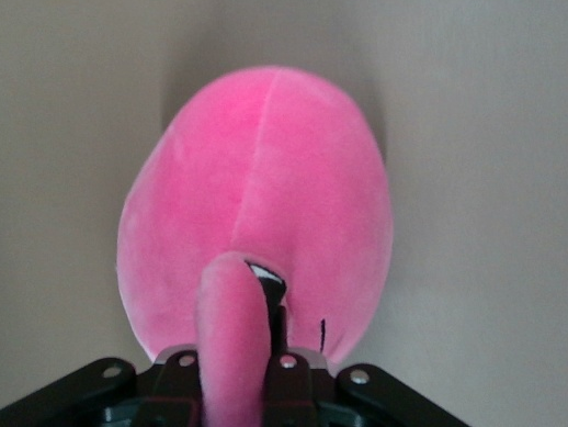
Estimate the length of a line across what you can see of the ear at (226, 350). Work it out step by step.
Real span ≈ 2.0 cm
Opposite edges: (197, 350), (270, 350)
Apparent span = 270 − 197 = 73 px
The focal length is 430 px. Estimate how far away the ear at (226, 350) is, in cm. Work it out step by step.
Depth = focal length × real span ÷ apparent span = 430 × 2.0 ÷ 73 = 11.8 cm
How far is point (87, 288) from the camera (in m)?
0.357
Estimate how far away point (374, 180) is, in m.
0.203
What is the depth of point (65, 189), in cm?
33.2
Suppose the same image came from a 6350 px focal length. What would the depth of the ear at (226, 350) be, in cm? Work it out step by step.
Depth = focal length × real span ÷ apparent span = 6350 × 2.0 ÷ 73 = 174.0 cm
